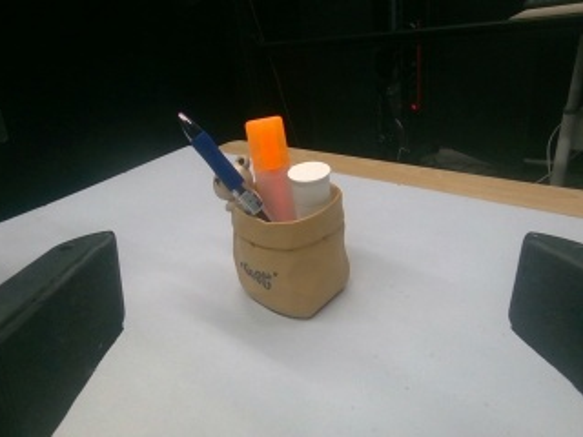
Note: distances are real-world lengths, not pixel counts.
* **distance between the spot at pixel [481, 233] and the spot at pixel [93, 55]:** 39 inches
* **distance from camera to the spot at pixel [106, 162]:** 40 inches
* **the spot at pixel [126, 210] observed depth:** 19 inches
* **far object the spot at pixel [481, 233] vs the spot at pixel [274, 357]:** the spot at pixel [481, 233]
* **the spot at pixel [534, 301] ↔ the spot at pixel [274, 357] distance:** 7 inches
* **the spot at pixel [381, 142] camera depth:** 71 inches
* **the spot at pixel [93, 55] camera depth:** 38 inches
* **the spot at pixel [534, 301] camera range:** 3 inches
